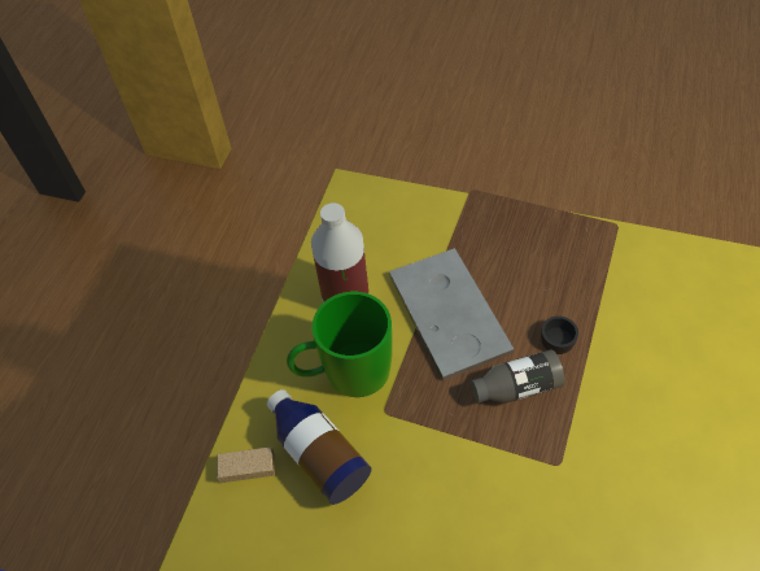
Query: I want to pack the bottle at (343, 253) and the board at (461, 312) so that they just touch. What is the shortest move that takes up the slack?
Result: Approximately 3.7 cm.
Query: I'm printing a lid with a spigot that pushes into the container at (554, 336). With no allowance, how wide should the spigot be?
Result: Approximately 4.2 cm.
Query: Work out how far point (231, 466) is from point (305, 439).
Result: Approximately 10.6 cm.
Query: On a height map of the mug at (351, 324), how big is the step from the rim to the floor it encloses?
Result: Approximately 10.8 cm.
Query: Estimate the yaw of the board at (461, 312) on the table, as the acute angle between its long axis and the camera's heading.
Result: Approximately 18 deg.
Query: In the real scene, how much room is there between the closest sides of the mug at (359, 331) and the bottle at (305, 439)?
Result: Approximately 2.4 cm.
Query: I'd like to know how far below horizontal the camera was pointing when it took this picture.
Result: Approximately 55 deg.
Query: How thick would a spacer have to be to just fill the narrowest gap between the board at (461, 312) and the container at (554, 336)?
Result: Approximately 4.1 cm.
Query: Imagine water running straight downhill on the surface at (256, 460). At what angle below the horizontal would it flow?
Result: Approximately 0 deg.
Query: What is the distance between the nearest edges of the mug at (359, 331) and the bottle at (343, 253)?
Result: Approximately 3.8 cm.
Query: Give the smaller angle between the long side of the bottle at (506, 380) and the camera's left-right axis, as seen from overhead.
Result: Approximately 16 deg.
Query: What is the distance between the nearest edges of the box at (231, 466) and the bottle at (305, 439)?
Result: Approximately 1.2 cm.
